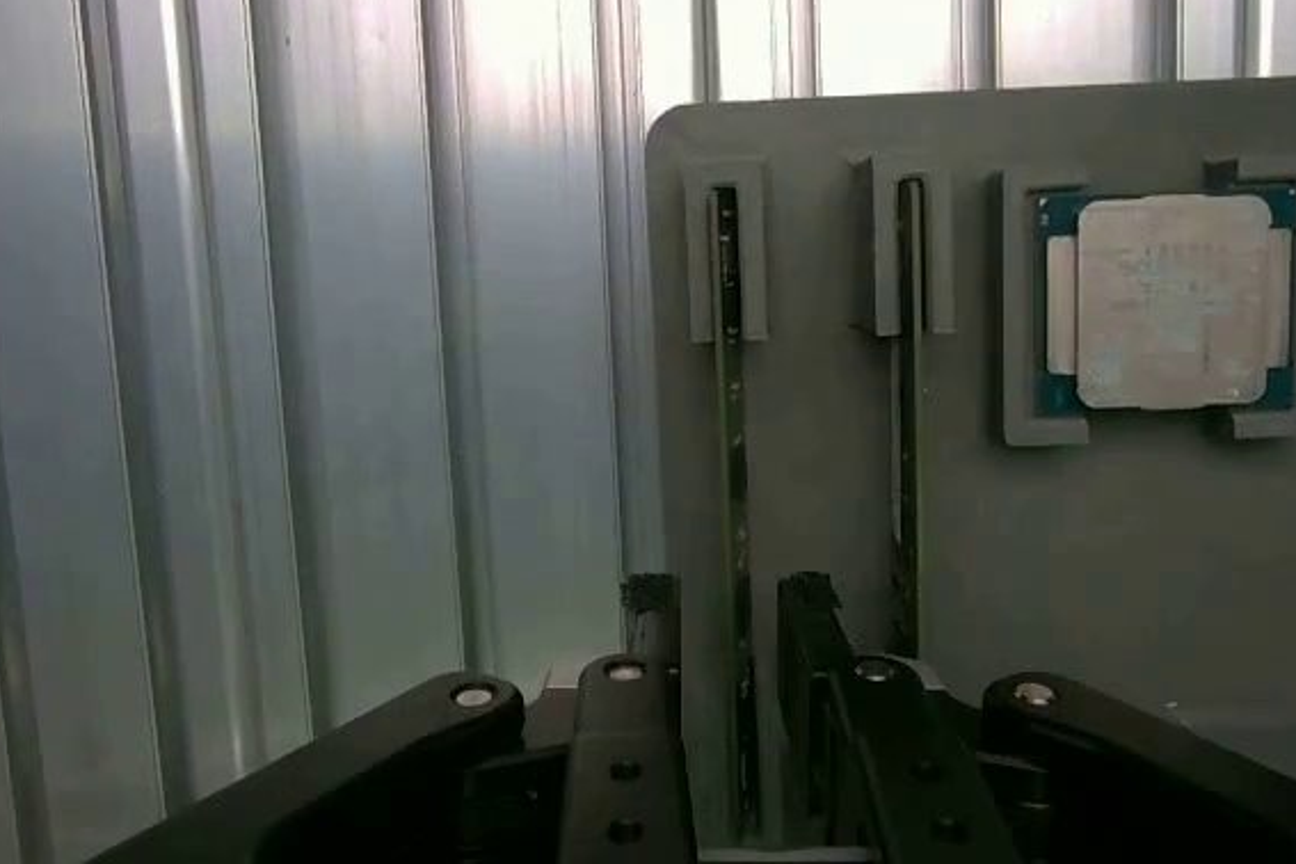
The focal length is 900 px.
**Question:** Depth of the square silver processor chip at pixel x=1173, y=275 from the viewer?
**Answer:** around 17.9cm

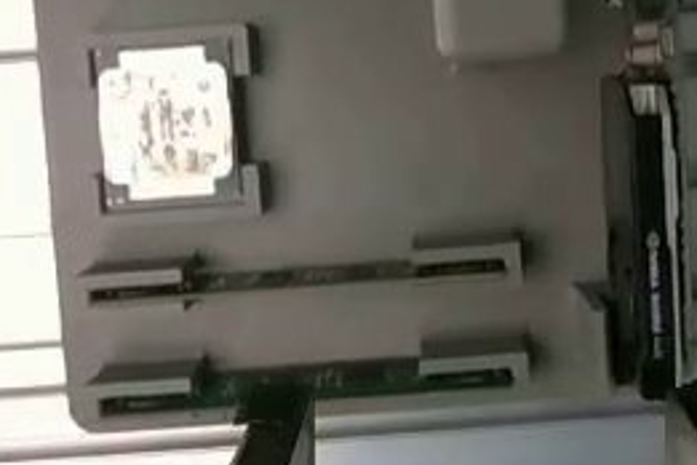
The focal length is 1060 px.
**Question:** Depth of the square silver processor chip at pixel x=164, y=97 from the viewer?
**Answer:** around 34.5cm

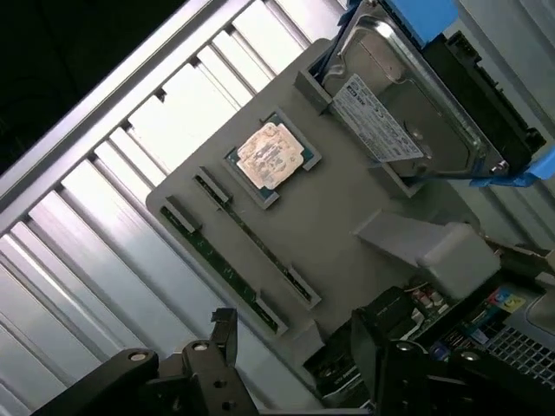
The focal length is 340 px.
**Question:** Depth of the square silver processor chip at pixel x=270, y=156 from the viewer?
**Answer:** around 27.2cm

